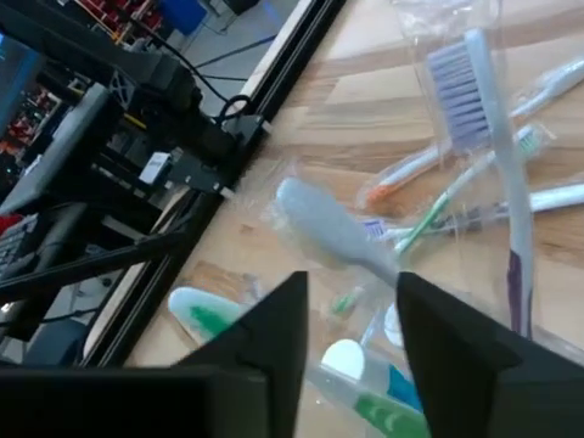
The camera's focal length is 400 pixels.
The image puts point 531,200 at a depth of 8.9 in.
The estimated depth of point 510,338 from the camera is 2.6 in.
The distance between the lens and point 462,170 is 11.2 in.
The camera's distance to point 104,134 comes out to 36.9 in.
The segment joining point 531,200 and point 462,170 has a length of 2.6 in.
